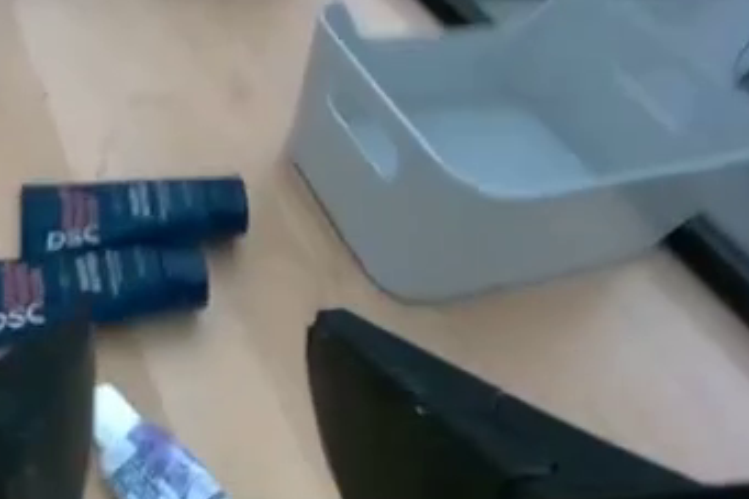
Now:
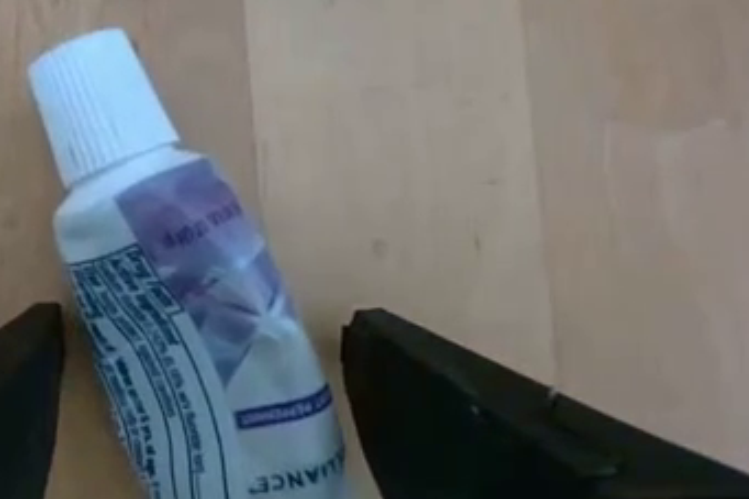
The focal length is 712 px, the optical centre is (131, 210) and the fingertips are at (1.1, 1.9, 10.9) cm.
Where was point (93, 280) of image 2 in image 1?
[124, 474]
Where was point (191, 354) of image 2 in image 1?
[168, 497]
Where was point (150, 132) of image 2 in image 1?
[133, 416]
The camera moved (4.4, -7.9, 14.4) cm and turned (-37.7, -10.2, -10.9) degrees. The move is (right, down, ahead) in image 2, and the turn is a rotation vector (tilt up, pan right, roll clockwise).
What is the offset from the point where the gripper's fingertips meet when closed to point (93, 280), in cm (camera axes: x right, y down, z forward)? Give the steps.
Same point in image 1: (124, 474)
Lens distortion: small
Corrected for the turn = (124, 474) rotated by (37.7, 10.2, 10.9) degrees = (251, -4)
Shift in y = -4 − 280 = -284 px
Pixels from centre = -4 − 210 = -214 px
Depth = (focal length × move down − pixels from centre × move ahead) ÷ shift = (712 × (-7.9) − (-214) × 14.4) ÷ (-284) = (-5624.8 − (-3081.6)) ÷ (-284) = -2543.2 ÷ (-284) = 9.0 cm
Right of the camera = (x − centre x) × depth ÷ focal length = (93 − 131) × 9.0 ÷ 712 = -0.5 cm
Down from the camera = (y − centre y) × depth ÷ focal length = (280 − 210) × 9.0 ÷ 712 = 0.9 cm
Offset = (right, down, depth) − fingertips = (-0.5, 0.9, 9.0) − (1.1, 1.9, 10.9) = (-1.6, -1.0, -1.9) cm
Between the fingers? maybe
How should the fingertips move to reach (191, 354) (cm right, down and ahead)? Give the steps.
Same point in image 1: (168, 497)
Lens distortion: small
Corrected for the turn = (168, 497) rotated by (37.7, 10.2, 10.9) degrees = (288, 26)
Shift in y = 26 − 354 = -328 px
Pixels from centre = 26 − 210 = -184 px
Depth = (focal length × move down − pixels from centre × move ahead) ÷ shift = (712 × (-7.9) − (-184) × 14.4) ÷ (-328) = (-5624.8 − (-2649.6)) ÷ (-328) = -2975.2 ÷ (-328) = 9.1 cm
Right of the camera = (x − centre x) × depth ÷ focal length = (191 − 131) × 9.1 ÷ 712 = 0.8 cm
Down from the camera = (y − centre y) × depth ÷ focal length = (354 − 210) × 9.1 ÷ 712 = 1.8 cm
Offset = (right, down, depth) − fingertips = (0.8, 1.8, 9.1) − (1.1, 1.9, 10.9) = (-0.3, -0.1, -1.8) cm
Between the fingers? yes
